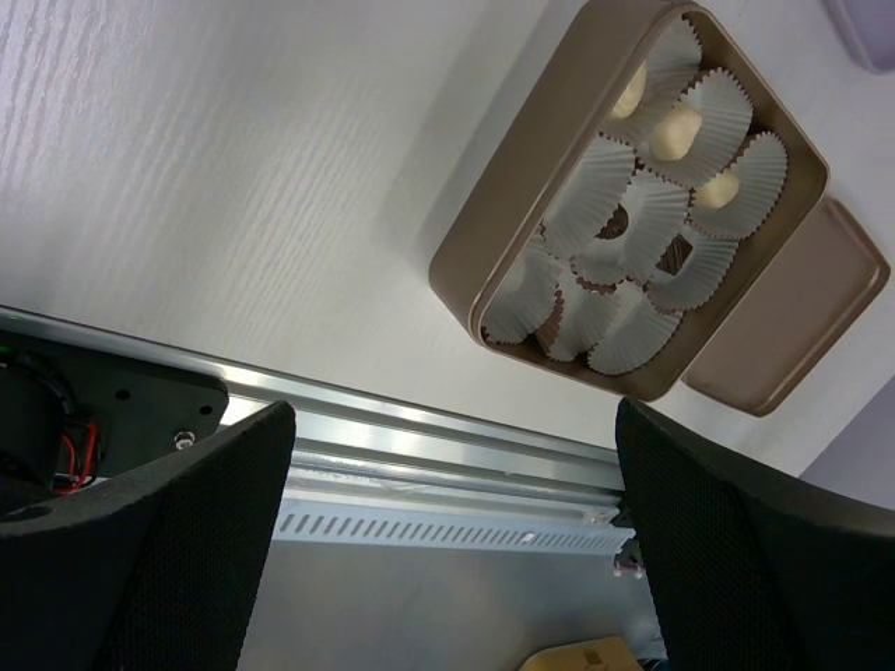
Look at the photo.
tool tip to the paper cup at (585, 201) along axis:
173 millimeters
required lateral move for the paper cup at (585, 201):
right
